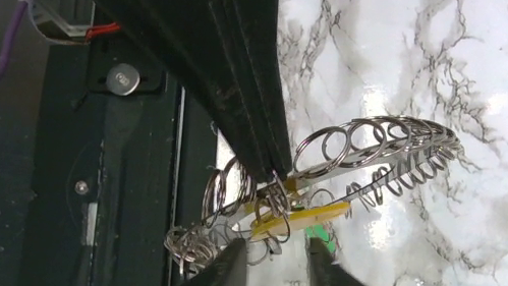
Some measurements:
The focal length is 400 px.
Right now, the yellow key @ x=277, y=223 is 11 millimetres from the gripper tips.
